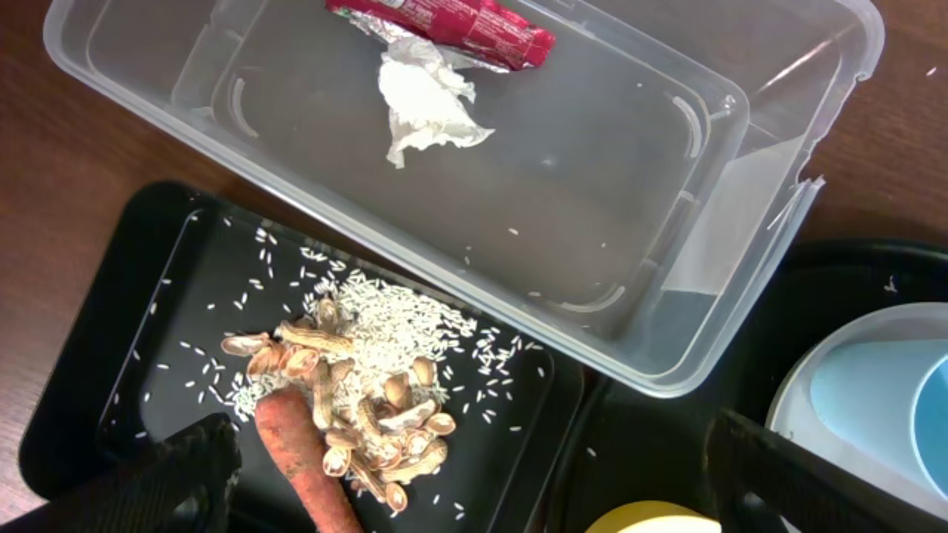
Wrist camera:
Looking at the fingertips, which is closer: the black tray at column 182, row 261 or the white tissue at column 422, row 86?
The white tissue
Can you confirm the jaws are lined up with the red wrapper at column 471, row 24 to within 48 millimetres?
No
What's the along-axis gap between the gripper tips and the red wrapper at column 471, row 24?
260 millimetres
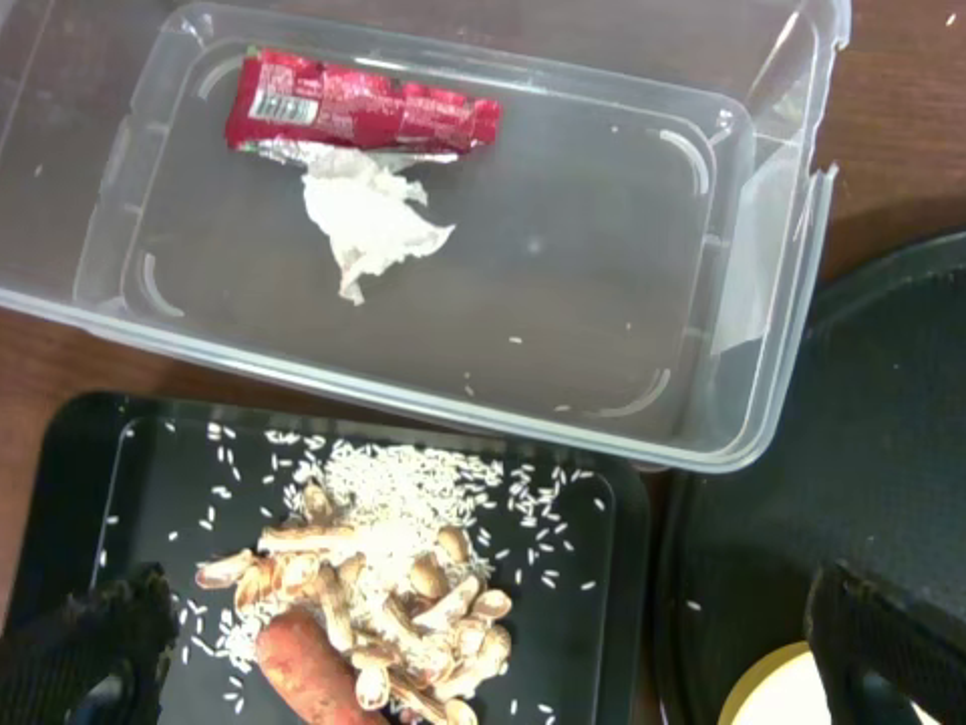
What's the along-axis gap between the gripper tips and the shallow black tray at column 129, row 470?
200 millimetres
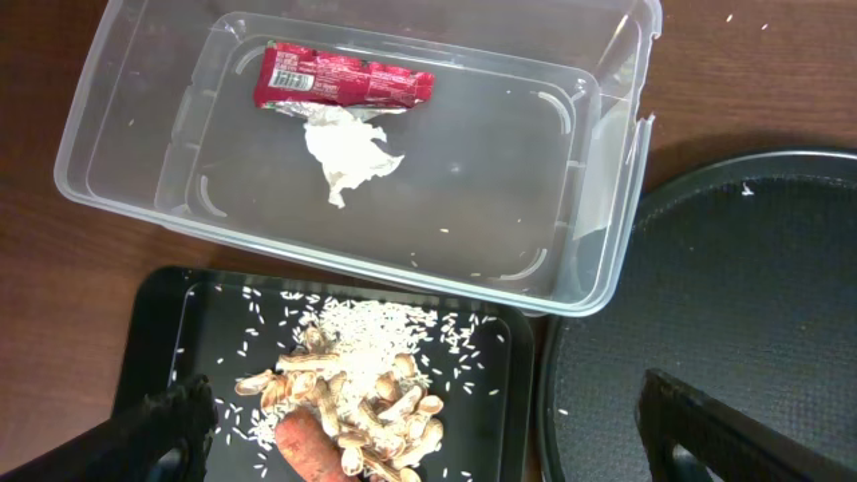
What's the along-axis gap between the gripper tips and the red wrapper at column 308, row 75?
296 millimetres
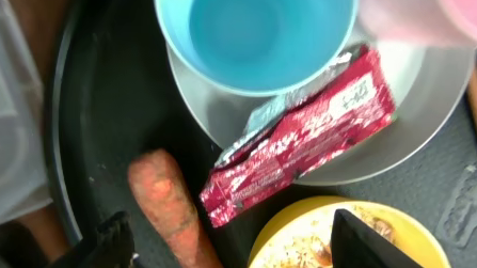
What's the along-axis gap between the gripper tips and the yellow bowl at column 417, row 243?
71 millimetres
